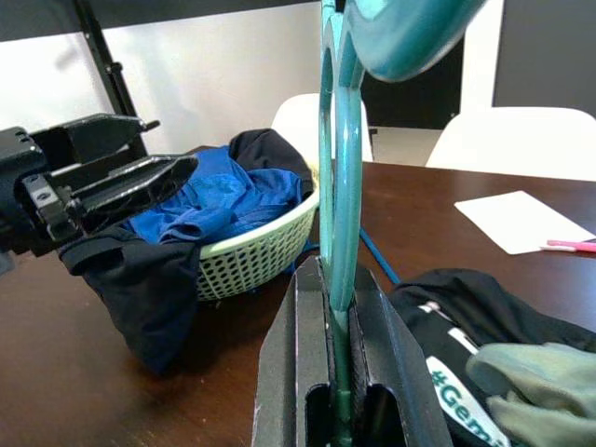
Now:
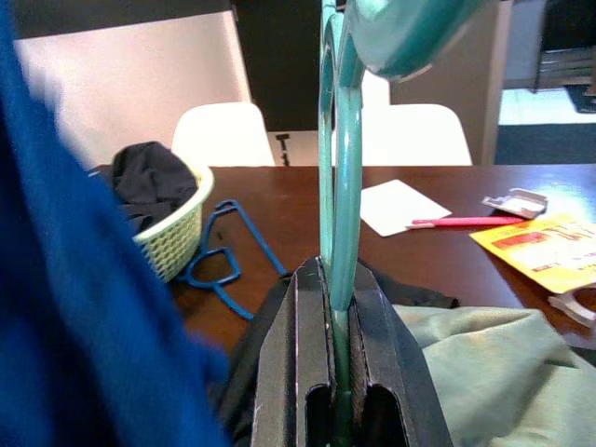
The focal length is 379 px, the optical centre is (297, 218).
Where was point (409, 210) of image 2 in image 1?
[542, 229]
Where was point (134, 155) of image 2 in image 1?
[249, 141]
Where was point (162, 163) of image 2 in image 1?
[276, 152]
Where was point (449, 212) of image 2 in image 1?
[592, 236]
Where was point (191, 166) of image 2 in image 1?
[305, 157]
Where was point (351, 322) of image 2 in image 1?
on the gripper
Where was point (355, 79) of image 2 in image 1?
on the gripper
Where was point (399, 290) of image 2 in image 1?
[539, 320]
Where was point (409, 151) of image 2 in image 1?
[531, 159]
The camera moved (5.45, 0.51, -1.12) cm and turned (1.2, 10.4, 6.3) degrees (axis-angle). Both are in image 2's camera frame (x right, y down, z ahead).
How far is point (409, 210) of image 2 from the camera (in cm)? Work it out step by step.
In image 1: (542, 229)
Lens distortion: small
With the camera's turn undone = (542, 229) rotated by (-1.2, -10.4, -6.3) degrees = (454, 215)
Disparity in x = 454 − 409 = 45 px
Pixels from centre = 454 − 297 = 157 px
Depth = (focal length × move right − pixels from centre × move ahead) / disparity = (379 × 5.45 − 157 × (-1.12)) / 45 = (2065.55 − (-175.84)) / 45 = 2241.39 / 45 = 49.8 cm
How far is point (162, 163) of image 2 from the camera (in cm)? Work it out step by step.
In image 1: (276, 152)
Lens distortion: small
With the camera's turn undone = (276, 152) rotated by (-1.2, -10.4, -6.3) degrees = (199, 165)
Disparity in x = 199 − 162 = 37 px
Pixels from centre = 199 − 297 = -98 px
Depth = (focal length × move right − pixels from centre × move ahead) / disparity = (379 × 5.45 − (-98) × (-1.12)) / 37 = (2065.55 − 109.76) / 37 = 1955.79 / 37 = 52.9 cm
